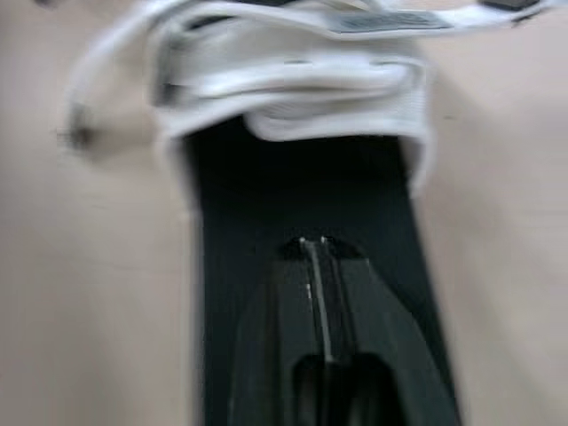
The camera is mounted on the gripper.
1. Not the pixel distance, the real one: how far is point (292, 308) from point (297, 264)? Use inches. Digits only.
0.4
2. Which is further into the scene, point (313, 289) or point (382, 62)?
point (382, 62)
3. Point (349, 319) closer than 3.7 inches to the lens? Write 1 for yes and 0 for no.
1
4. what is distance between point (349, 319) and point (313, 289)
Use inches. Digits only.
0.3
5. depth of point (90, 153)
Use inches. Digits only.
6.9
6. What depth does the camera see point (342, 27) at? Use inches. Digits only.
4.0
